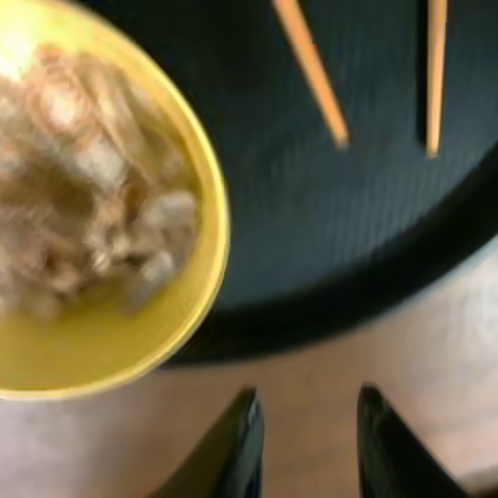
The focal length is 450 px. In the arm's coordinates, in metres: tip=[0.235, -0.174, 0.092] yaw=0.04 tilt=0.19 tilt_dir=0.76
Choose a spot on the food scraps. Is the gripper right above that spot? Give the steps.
Food scraps: pixel (38, 180)
Going straight down, the gripper lands at: (277, 248)
Error right in the picture ≈ -0.087 m
Error up in the picture ≈ 0.032 m
Picture right, in the arm's axes = (cos(yaw), sin(yaw)) = (cos(0.04), sin(0.04)) = (0.999, 0.040)
Picture up, in the arm's axes = (-sin(yaw), cos(yaw)) = (-0.040, 0.999)
Move = error right × picture right + error up × picture up = -0.087 × (0.999, 0.040) + 0.032 × (-0.040, 0.999) = (-0.088, 0.028) m
New position = tip + move = (0.235, -0.174) + (-0.088, 0.028) = (0.147, -0.146) m
Length of the move = √((-0.088)² + 0.028²) = 0.092 m
Lined up (within 0.02 m)? 0.092 ≥ 0.02, so no
